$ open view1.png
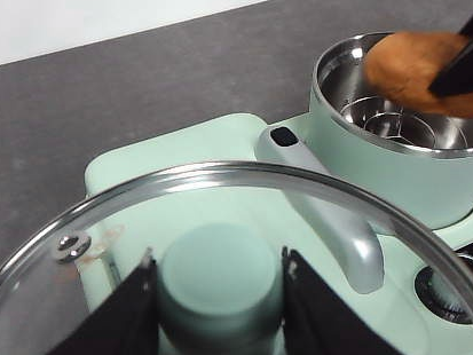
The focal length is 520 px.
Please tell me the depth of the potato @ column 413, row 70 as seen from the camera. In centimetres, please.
38.7 centimeters

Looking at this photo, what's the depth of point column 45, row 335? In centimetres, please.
17.1 centimeters

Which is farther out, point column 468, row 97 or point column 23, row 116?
point column 23, row 116

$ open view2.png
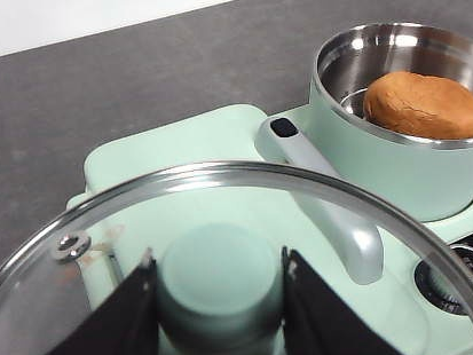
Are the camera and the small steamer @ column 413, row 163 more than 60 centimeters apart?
no

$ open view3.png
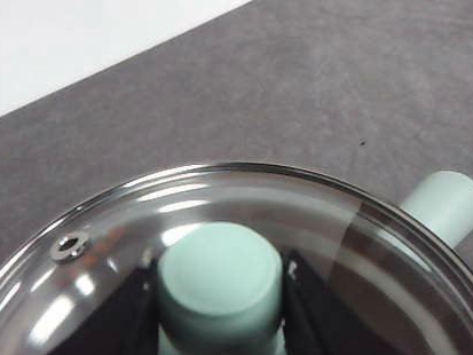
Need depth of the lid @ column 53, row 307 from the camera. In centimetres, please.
16.4 centimeters

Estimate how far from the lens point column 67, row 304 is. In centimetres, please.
16.6 centimeters

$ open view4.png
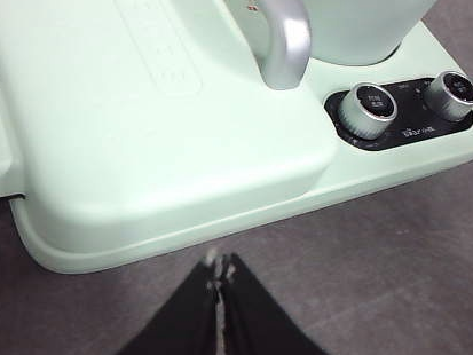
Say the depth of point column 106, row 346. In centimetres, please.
27.6 centimeters

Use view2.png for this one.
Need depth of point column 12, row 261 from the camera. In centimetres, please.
16.2 centimeters

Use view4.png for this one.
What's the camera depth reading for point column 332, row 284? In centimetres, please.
34.2 centimeters

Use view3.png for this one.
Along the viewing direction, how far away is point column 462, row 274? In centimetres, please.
16.0 centimeters

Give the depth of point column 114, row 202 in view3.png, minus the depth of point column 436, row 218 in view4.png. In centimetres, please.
-22.3 centimeters

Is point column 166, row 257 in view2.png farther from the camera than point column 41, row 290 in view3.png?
no

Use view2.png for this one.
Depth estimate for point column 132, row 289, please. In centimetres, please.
10.2 centimeters

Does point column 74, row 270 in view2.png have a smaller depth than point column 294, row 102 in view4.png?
yes

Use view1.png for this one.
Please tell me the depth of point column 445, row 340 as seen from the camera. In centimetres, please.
35.3 centimeters

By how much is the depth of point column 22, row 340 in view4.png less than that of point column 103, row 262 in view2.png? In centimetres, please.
7.4 centimeters

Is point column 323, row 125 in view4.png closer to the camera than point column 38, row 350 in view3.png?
no

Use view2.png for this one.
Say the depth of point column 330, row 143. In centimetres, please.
40.4 centimeters

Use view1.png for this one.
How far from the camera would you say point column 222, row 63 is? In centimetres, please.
67.2 centimeters

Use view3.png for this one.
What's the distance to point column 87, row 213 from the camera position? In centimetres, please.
17.8 centimeters

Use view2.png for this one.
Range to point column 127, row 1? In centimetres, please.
69.7 centimeters

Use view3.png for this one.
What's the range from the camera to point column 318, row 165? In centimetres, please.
44.9 centimeters

